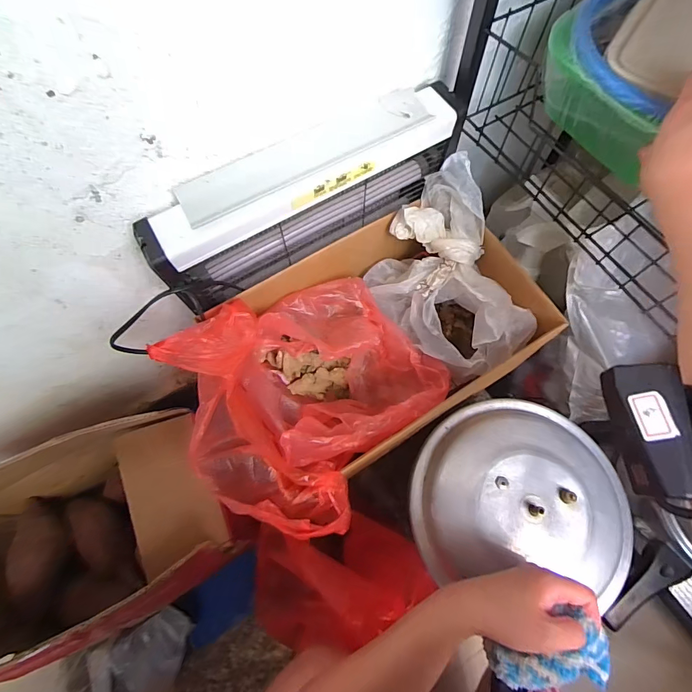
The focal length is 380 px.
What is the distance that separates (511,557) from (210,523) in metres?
0.334

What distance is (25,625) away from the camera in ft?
1.481

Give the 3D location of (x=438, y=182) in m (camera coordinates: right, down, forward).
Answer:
(0.111, -0.196, 0.458)

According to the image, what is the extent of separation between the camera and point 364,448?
398 millimetres

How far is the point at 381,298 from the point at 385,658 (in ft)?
1.213

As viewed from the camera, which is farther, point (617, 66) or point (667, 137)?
point (617, 66)

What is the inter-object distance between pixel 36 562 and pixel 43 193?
0.469m

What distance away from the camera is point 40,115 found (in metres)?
0.260

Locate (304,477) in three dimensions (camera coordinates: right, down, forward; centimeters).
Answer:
(-3.8, 12.1, 35.2)

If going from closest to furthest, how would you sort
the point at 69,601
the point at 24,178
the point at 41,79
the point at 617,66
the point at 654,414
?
the point at 654,414
the point at 41,79
the point at 24,178
the point at 617,66
the point at 69,601

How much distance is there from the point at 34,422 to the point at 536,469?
2.159 feet

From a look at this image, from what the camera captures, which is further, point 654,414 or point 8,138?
point 8,138

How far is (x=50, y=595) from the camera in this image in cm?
48.3

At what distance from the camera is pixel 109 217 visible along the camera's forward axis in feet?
1.146

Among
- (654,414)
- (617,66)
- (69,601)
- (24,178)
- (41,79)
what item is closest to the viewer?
(654,414)

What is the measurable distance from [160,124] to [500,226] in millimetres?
510

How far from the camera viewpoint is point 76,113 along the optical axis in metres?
0.269

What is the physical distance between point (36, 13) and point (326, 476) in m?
0.379

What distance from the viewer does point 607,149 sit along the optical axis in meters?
0.386

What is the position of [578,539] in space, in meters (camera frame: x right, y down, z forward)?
(0.244, 0.204, 0.402)

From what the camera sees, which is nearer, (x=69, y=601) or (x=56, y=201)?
(x=56, y=201)

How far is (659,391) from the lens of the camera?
0.203 m

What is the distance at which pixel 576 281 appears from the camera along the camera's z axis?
0.449m
